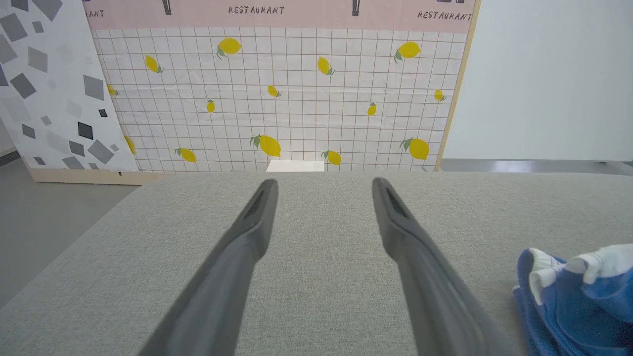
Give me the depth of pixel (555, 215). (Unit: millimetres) 331mm.
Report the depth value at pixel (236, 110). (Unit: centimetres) 89.7cm.
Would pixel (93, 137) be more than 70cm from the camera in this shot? Yes.
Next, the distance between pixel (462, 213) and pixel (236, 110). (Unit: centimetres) 79.9cm.
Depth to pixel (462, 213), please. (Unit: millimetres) 336mm.
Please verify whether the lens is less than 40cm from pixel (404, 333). Yes.
